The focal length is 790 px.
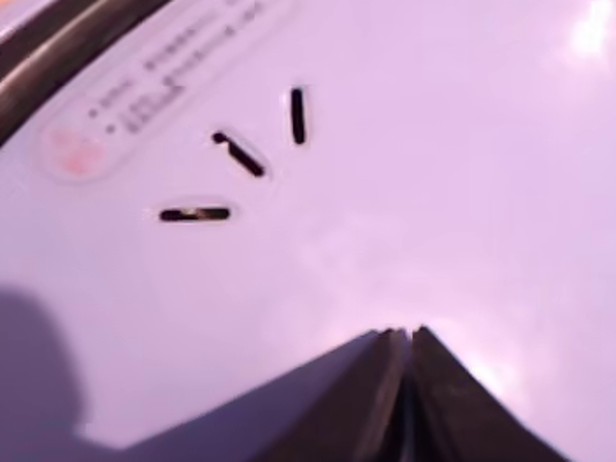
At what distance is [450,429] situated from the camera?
3.80 inches

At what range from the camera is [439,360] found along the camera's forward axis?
116mm

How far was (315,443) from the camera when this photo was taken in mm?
95

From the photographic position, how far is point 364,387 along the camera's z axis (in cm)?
10.9

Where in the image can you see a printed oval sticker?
(165, 72)

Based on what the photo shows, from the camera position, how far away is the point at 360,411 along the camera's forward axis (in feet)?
0.336
